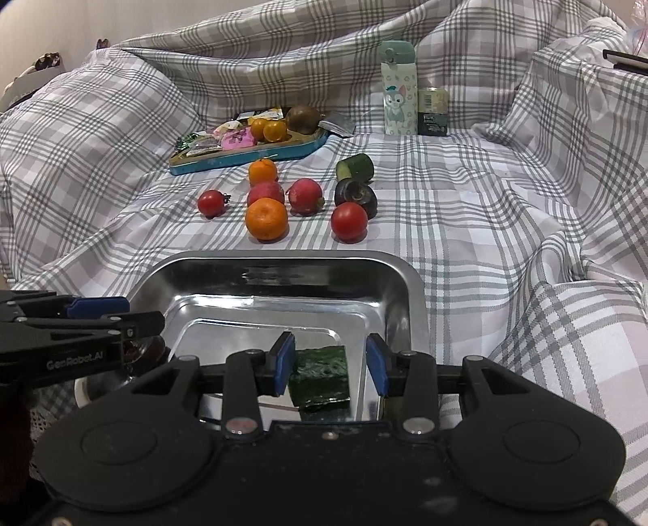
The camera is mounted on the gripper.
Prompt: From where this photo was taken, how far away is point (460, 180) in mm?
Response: 344 mm.

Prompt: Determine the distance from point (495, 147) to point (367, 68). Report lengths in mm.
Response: 290 mm.

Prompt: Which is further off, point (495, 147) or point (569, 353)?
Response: Point (495, 147).

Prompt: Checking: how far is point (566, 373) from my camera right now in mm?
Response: 91 mm.

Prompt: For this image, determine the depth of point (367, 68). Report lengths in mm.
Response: 505 mm.

